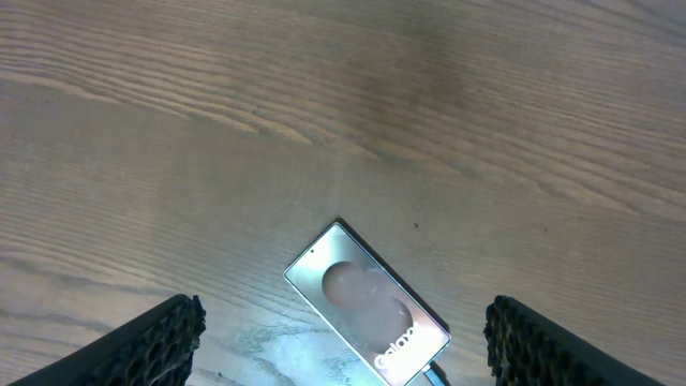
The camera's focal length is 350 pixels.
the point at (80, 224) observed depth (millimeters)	366
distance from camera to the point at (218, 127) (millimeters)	373
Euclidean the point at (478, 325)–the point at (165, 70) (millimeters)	427
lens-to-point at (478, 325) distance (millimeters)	346
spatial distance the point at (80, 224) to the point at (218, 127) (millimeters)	178
